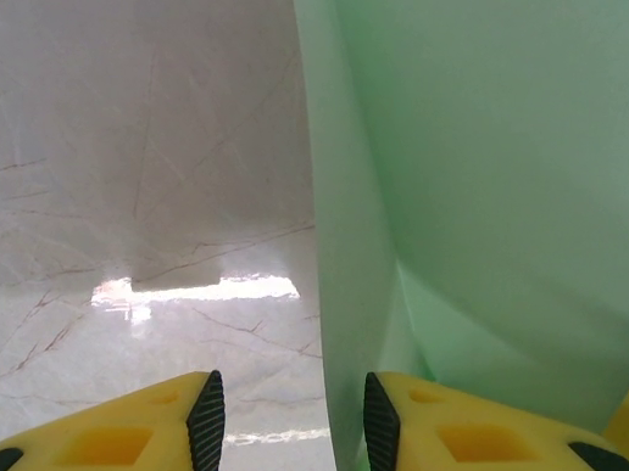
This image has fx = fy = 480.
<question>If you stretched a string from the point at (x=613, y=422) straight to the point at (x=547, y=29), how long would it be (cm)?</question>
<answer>Approx. 9.3 cm</answer>
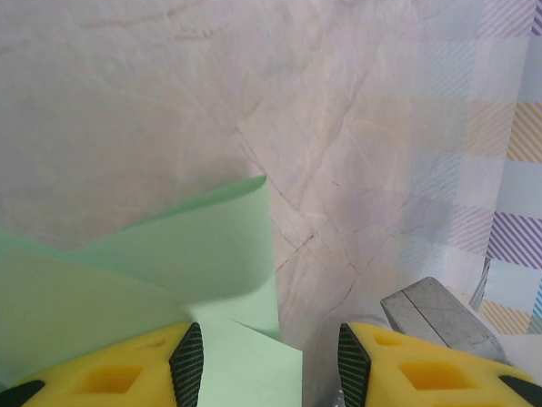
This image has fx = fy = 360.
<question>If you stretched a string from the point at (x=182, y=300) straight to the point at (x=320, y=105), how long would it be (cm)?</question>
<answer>Approx. 7.8 cm</answer>
